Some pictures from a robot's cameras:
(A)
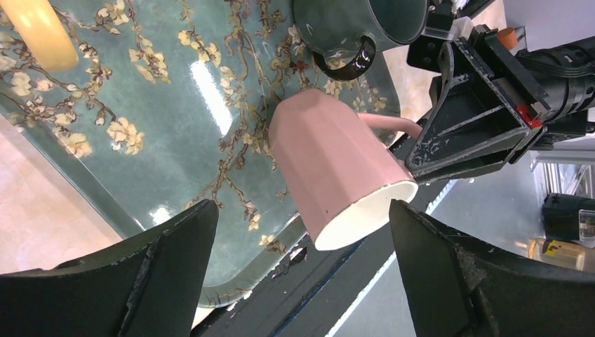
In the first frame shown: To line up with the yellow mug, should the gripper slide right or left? left
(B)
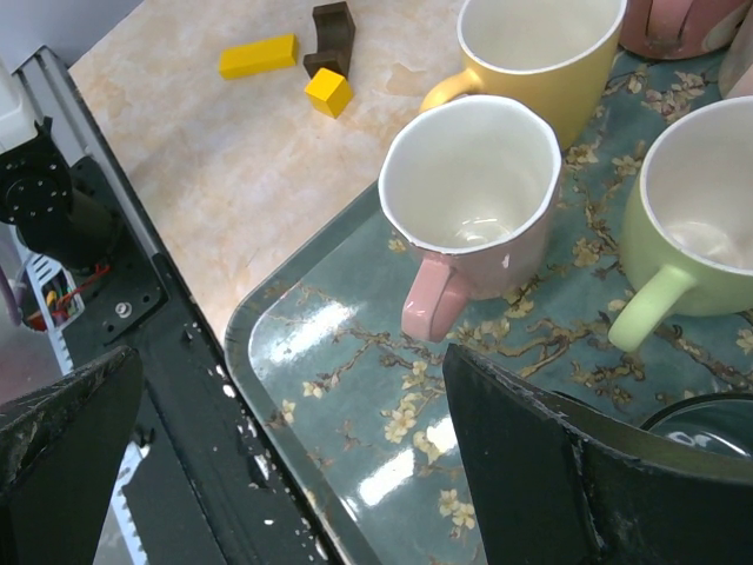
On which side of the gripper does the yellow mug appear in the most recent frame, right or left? right
